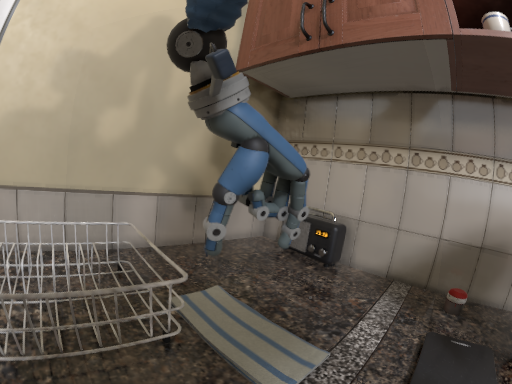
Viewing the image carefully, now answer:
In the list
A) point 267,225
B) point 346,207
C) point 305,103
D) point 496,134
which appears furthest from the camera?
point 267,225

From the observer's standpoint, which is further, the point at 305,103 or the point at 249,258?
the point at 305,103

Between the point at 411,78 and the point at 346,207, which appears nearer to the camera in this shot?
the point at 411,78

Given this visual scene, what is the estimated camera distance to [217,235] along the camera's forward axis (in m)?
0.337

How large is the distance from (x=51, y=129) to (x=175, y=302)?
552 mm

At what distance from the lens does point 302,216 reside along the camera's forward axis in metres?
0.407

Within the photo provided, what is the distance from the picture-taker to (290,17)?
2.082ft

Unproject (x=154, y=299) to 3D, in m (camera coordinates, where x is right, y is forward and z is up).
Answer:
(-0.211, 0.439, -0.224)

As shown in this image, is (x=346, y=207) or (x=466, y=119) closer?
(x=466, y=119)

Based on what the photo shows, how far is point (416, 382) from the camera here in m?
0.223

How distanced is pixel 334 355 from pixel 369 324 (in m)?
0.149

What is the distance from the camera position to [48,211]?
1.606 ft

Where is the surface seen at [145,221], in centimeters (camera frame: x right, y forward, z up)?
(-35.3, 71.4, -9.4)

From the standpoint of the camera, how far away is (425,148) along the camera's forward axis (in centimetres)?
64.4

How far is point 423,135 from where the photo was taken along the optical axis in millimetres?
645

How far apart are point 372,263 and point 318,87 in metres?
0.681

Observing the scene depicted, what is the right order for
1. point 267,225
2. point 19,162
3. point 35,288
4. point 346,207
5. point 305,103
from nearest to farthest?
1. point 35,288
2. point 19,162
3. point 346,207
4. point 305,103
5. point 267,225

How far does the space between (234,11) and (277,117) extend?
2.848ft

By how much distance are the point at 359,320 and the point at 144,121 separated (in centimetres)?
79.3

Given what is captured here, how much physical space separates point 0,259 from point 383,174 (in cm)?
117.7

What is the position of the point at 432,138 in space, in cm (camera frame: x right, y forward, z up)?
(57.0, 62.3, 17.3)

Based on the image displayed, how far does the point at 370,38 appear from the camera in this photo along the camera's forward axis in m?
0.458

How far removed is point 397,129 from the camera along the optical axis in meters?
0.710
